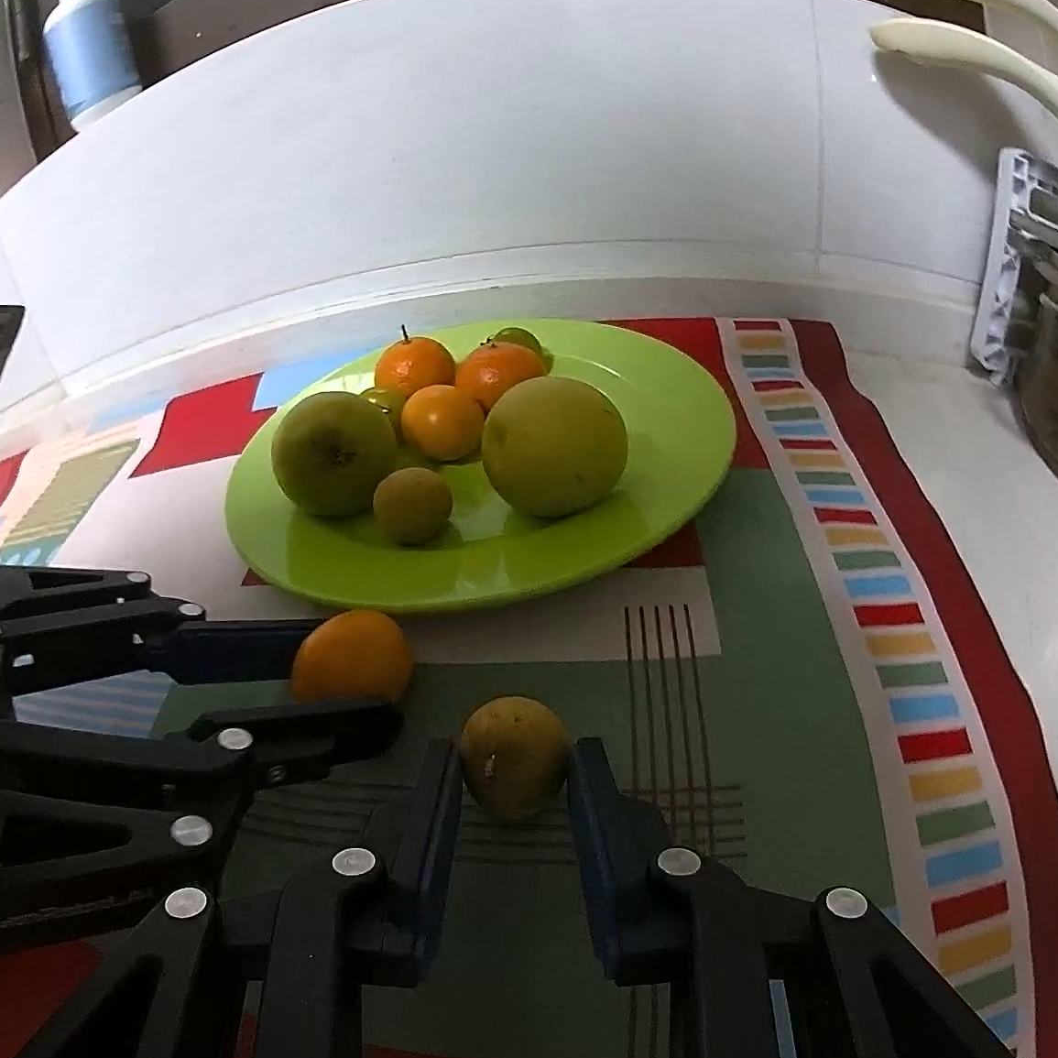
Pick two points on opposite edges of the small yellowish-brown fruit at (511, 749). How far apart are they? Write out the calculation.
Real size ≈ 2.8 cm
Endpoints: (486, 702), (544, 809)
Size in pixels = sqrt((544 - 486)^2 + (809 - 702)^2) = 122 px
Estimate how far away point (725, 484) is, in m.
0.211
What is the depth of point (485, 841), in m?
0.133
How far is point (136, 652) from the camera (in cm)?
13.3
